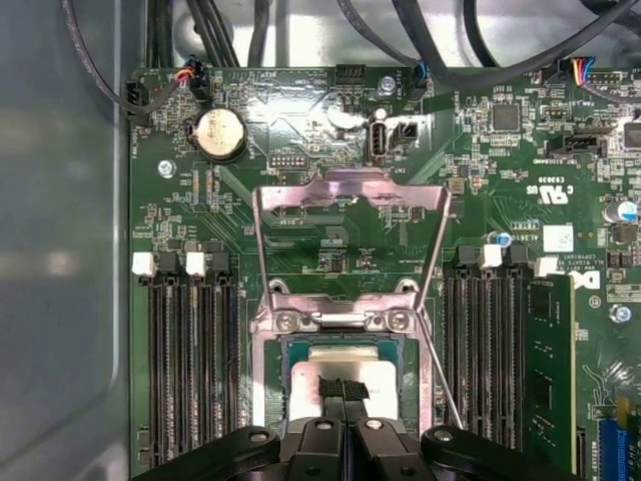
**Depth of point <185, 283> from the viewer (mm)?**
165 mm

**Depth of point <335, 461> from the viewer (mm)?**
88 mm

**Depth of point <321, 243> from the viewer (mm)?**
171 mm

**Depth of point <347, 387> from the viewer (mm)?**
149 mm

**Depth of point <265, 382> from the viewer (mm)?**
168 mm

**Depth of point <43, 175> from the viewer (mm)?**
121 mm

